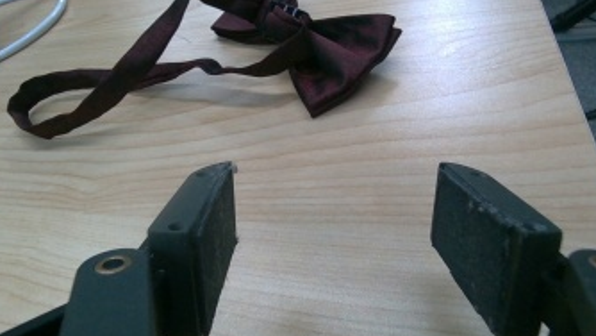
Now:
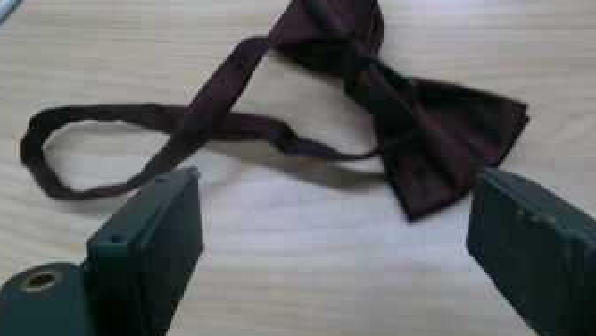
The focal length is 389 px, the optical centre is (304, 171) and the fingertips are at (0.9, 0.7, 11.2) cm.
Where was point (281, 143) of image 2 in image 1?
[208, 68]
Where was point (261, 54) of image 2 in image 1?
[187, 3]
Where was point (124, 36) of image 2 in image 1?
[111, 45]
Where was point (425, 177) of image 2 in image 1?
[322, 83]
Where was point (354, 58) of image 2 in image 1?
[265, 8]
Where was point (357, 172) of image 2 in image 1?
[273, 95]
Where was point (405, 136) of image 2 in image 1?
[307, 56]
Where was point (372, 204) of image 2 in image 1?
[283, 112]
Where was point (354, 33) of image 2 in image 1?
out of view
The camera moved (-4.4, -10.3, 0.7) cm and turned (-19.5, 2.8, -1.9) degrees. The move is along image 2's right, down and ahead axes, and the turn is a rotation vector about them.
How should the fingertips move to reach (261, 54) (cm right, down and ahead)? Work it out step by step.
Same point in image 1: (187, 3)
Lens distortion: small
Without the rotation = (187, 3) rotated by (19.5, -2.8, 1.9) degrees = (142, -202)
Disparity in y = -202 - 54 = -256 px
Pixels from centre = -202 - 171 = -373 px
Depth = (focal length * move down - pixels from centre * move ahead) / disparity = (389 * (-10.3) - (-373) * 0.7) / (-256) = (-4006.7 - (-261.1)) / (-256) = -3745.6 / (-256) = 14.6 cm
Right of the camera = (x - centre x) * depth / focal length = (261 - 304) * 14.6 / 389 = -1.6 cm
Down from the camera = (y - centre y) * depth / focal length = (54 - 171) * 14.6 / 389 = -4.4 cm
From the fingertips = (right, down, depth) - fingertips = (-1.6, -4.4, 14.6) - (0.9, 0.7, 11.2) = (-2.5, -5.1, 3.4) cm
Between the fingers? no
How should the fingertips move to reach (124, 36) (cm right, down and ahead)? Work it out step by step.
Same point in image 1: (111, 45)
Lens distortion: small
Without the rotation = (111, 45) rotated by (19.5, -2.8, 1.9) degrees = (51, -143)
Disparity in y = -143 - 36 = -179 px
Pixels from centre = -143 - 171 = -314 px
Depth = (focal length * move down - pixels from centre * move ahead) / disparity = (389 * (-10.3) - (-314) * 0.7) / (-179) = (-4006.7 - (-219.8)) / (-179) = -3786.9 / (-179) = 21.2 cm
Right of the camera = (x - centre x) * depth / focal length = (124 - 304) * 21.2 / 389 = -9.8 cm
Down from the camera = (y - centre y) * depth / focal length = (36 - 171) * 21.2 / 389 = -7.4 cm
From the fingertips = (right, down, depth) - fingertips = (-9.8, -7.4, 21.2) - (0.9, 0.7, 11.2) = (-10.7, -8.1, 10.0) cm
Between the fingers? no
